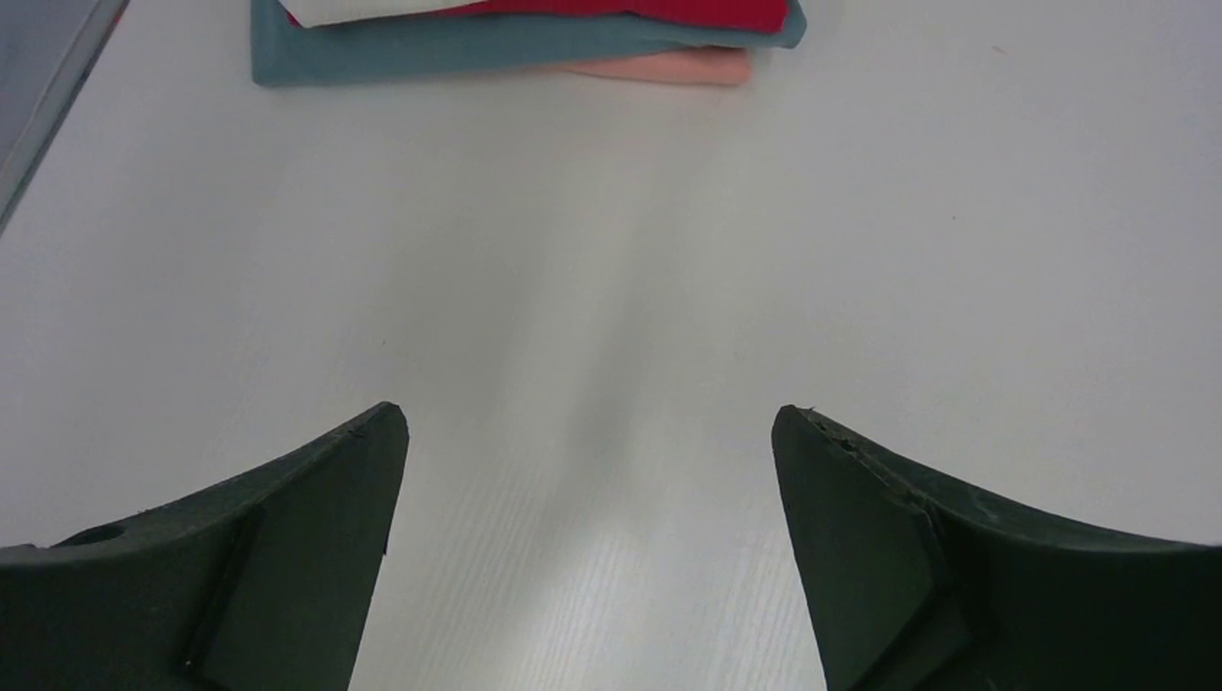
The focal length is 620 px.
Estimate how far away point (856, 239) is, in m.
0.340
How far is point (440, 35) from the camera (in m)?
0.299
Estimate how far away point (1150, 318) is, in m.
0.357
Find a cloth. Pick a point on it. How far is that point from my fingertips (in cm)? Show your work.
Where the fingertips would meet: pixel (597, 423), depth ≈ 14.9 cm
Cloth: pixel (405, 46), depth ≈ 30.3 cm
Forward = object depth - fingertip depth = 30.3 - 14.9 = 15.4 cm
Right of the fingertips ≈ -9.7 cm
Down from the fingertips ≈ -16.6 cm
Total distance = √(forward² + right² + down²) = √(15.4² + (-9.7)² + (-16.6)²) = 24.6 cm
